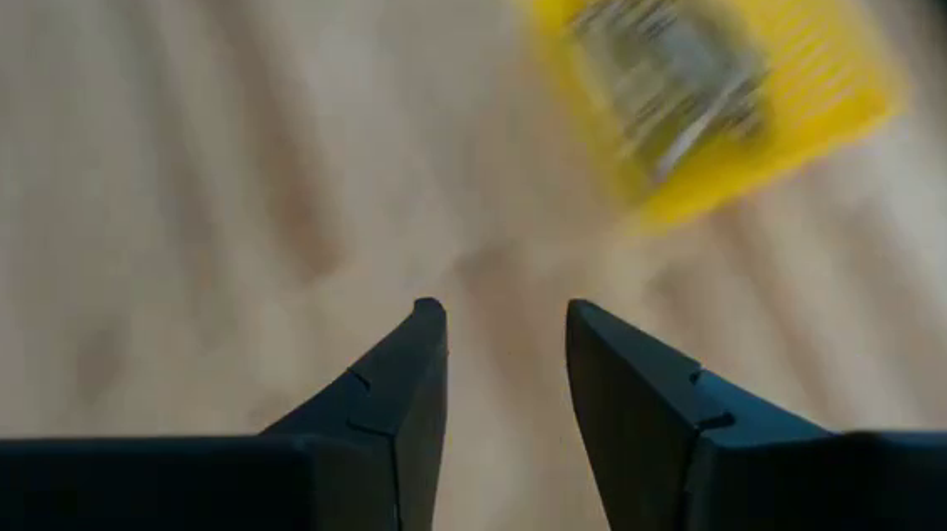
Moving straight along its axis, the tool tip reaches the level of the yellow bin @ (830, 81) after 13.5 cm.
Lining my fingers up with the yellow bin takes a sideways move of 14.1 cm to the right.
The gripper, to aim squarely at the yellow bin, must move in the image up.
